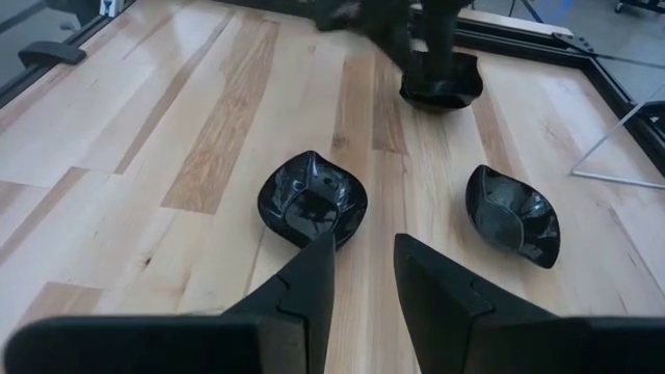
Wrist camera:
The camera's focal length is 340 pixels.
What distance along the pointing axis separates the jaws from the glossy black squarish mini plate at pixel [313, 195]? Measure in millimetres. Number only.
174
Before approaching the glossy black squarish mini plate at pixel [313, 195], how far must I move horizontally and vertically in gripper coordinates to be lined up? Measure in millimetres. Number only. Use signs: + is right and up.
(-27, -52)
